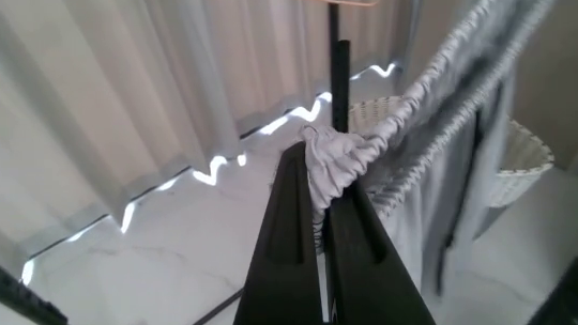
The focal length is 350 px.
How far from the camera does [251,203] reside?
143.5cm

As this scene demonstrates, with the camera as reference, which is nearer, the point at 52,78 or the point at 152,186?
the point at 52,78

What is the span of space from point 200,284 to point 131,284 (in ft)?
0.843

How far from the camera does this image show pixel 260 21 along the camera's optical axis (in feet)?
4.655

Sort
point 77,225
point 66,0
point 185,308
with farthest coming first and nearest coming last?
point 77,225 > point 185,308 > point 66,0

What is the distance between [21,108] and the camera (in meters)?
1.020

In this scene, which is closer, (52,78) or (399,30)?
(52,78)

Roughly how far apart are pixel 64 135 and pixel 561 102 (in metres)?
1.737

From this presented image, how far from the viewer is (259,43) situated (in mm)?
1474

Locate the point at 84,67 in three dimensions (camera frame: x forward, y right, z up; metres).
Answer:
(1.096, -0.654, 0.303)

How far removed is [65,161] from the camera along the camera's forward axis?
3.794ft

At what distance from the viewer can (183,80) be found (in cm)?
130.3

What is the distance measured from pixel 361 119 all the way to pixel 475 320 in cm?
68.2

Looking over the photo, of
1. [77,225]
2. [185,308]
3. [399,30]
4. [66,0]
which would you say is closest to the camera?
[66,0]

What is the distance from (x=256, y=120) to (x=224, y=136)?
0.229m

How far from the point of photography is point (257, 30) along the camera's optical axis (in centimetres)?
143.1

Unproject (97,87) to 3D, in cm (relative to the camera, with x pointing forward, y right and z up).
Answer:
(115.2, -63.9, 25.3)

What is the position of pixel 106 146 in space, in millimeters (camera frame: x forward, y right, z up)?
(1284, -679, 58)

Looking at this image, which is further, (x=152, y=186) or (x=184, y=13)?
(x=152, y=186)

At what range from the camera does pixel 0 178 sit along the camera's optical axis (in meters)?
1.112

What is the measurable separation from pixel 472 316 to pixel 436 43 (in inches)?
44.57

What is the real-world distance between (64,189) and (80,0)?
26.27 inches

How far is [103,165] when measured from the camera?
1.305 meters
